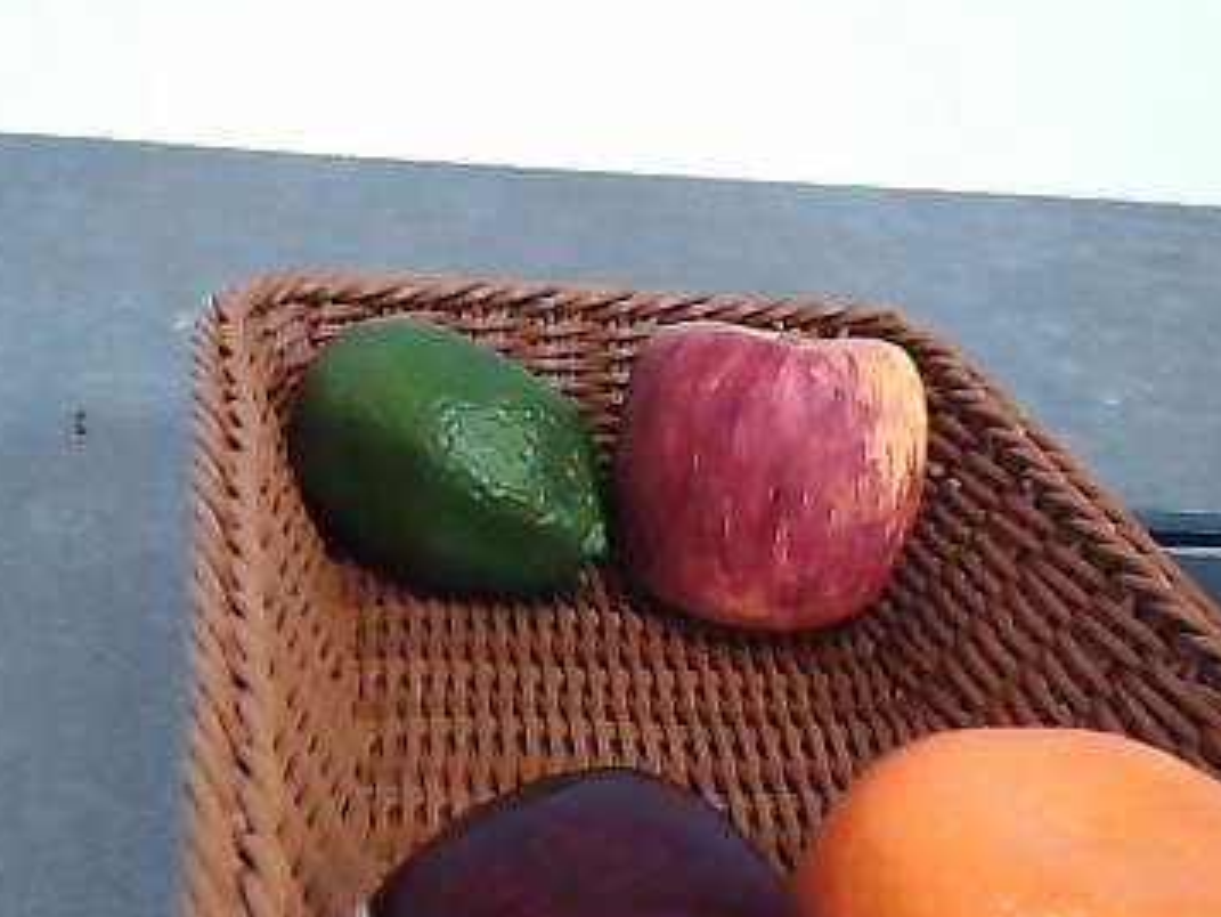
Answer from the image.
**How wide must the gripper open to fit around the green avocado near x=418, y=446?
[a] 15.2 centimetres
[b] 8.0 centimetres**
b

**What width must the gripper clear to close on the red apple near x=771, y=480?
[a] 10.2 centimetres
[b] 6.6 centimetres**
b

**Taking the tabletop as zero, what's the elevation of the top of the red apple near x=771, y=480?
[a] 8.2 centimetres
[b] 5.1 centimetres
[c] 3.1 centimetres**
a

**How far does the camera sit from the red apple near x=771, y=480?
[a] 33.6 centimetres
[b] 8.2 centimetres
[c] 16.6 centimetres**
a

